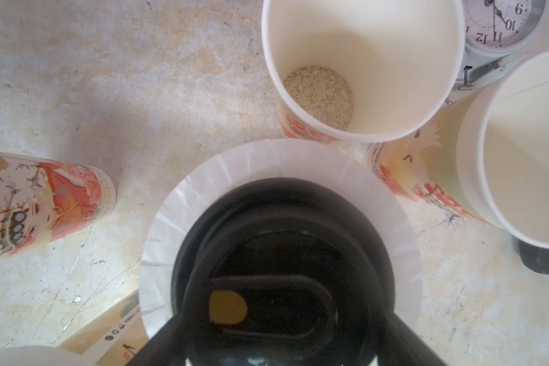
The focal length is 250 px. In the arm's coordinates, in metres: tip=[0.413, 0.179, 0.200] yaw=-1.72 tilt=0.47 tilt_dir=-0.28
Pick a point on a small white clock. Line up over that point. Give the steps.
Small white clock: pixel (496, 11)
Going straight down, the gripper lands at: (281, 335)
Gap right in the image ≈ 0.213 m
Gap up in the image ≈ 0.217 m
Image right, in the arm's axes = (cos(yaw), sin(yaw)) = (cos(-1.72), sin(-1.72)) = (-0.149, -0.989)
Image up, in the arm's axes = (-sin(yaw), cos(yaw)) = (0.989, -0.149)
Move = gap right × image right + gap up × image up = 0.213 × (-0.149, -0.989) + 0.217 × (0.989, -0.149) = (0.183, -0.243) m
New position = tip + move = (0.413, 0.179) + (0.183, -0.243) = (0.596, -0.064) m
Length of the move = √(0.183² + (-0.243)²) = 0.304 m
Already lined up (within 0.02 m)? 0.304 ≥ 0.02, so no
